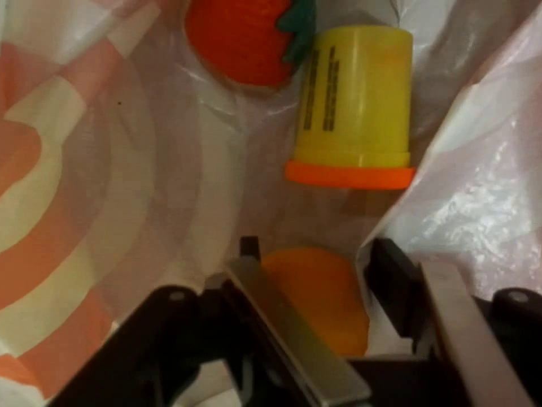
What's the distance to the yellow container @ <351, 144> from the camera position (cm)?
Around 14.4 centimeters
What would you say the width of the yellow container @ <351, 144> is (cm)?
Around 3.9 centimeters
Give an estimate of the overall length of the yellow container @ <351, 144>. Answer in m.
Around 0.055 meters
